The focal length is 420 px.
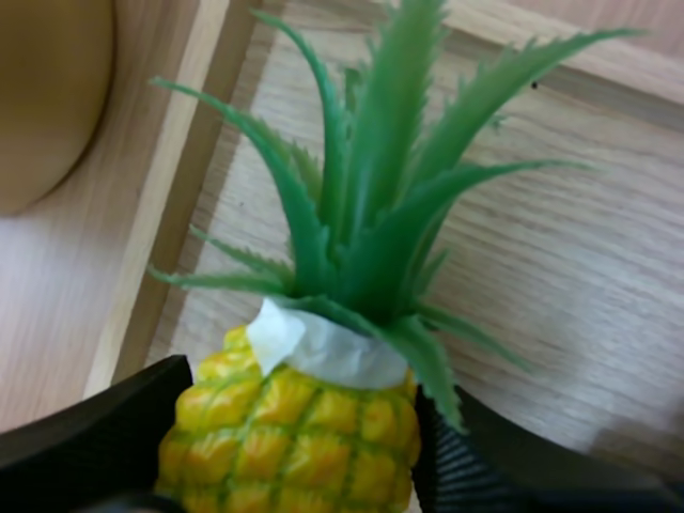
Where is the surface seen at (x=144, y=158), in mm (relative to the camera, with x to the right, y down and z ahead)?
(-70, -36, 144)

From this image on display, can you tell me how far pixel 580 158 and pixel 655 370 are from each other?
5.7 centimetres

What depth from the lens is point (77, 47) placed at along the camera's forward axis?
12.3 centimetres

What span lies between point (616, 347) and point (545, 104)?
0.213 feet

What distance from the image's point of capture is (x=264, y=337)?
0.085 m

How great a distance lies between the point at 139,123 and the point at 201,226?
0.046 metres

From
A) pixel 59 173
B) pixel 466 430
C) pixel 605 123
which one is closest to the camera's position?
pixel 466 430

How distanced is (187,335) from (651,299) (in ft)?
0.442

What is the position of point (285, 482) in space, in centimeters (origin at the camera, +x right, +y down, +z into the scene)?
(-1.0, 3.8, 7.0)

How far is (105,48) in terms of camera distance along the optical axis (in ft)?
0.439

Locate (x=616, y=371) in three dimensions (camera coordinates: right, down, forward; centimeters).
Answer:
(7.1, 2.9, 10.7)

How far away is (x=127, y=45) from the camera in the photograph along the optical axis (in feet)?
0.457

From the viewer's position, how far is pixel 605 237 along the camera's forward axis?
103 millimetres

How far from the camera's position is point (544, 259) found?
10.8 centimetres

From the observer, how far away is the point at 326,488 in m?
0.070

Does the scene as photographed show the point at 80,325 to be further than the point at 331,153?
Yes

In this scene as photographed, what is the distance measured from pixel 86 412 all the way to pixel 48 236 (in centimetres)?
10.9

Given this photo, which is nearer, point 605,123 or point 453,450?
point 453,450

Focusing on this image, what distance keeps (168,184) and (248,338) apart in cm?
5.6

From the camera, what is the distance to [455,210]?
0.366 ft

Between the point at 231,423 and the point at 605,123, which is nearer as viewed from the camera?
the point at 231,423

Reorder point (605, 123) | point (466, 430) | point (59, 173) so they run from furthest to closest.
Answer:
point (59, 173) → point (605, 123) → point (466, 430)

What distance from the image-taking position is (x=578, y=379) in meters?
0.109
